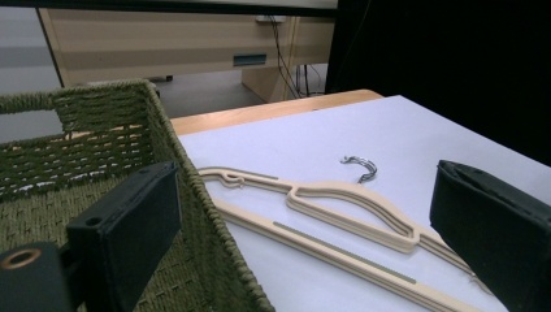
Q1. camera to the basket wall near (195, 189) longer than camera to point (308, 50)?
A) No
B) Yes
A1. A

